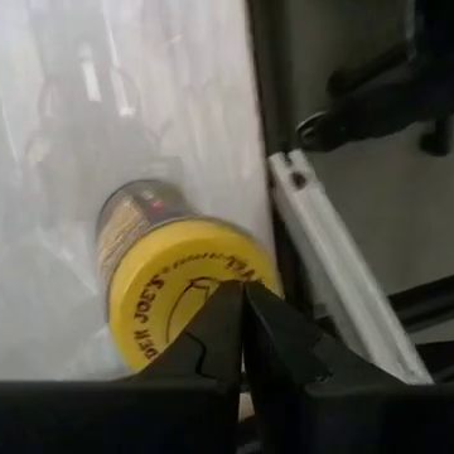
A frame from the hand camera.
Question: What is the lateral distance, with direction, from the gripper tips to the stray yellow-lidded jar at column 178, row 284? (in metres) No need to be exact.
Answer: Left: 0.02 meters.

